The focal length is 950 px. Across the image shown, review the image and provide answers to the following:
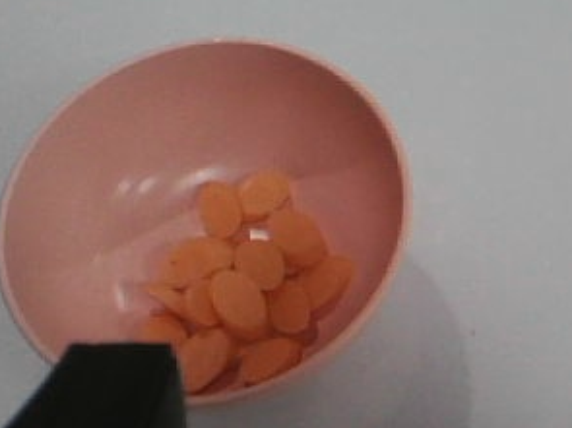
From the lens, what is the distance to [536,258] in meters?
0.35

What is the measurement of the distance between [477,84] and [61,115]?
0.547 feet

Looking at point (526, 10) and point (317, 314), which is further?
point (526, 10)

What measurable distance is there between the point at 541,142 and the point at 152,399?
0.988 ft

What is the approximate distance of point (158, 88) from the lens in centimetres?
34.8

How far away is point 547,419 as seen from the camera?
12.67 inches

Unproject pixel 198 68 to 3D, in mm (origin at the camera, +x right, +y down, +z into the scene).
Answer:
(-31, -52, 346)

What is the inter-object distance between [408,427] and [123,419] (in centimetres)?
24.4

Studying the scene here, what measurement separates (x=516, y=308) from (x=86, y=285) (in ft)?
0.50

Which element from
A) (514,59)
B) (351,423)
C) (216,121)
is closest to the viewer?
(351,423)

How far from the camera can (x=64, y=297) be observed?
1.114 feet

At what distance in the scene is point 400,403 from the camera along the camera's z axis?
0.33m

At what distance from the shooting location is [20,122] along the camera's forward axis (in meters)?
0.41

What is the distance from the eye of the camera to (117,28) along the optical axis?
0.43 meters

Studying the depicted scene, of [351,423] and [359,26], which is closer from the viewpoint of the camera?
[351,423]

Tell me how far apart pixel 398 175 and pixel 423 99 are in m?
0.09

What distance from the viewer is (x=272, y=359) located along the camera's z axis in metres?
0.32

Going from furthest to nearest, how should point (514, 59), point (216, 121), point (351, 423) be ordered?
point (514, 59) → point (216, 121) → point (351, 423)

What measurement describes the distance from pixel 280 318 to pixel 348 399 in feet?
0.12

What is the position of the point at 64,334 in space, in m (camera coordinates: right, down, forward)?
(-0.071, 0.038, 0.321)

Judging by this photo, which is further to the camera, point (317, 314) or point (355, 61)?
point (355, 61)

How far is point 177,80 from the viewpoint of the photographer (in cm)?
34.8

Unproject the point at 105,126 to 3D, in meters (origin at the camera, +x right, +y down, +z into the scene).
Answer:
(-0.064, -0.031, 0.347)
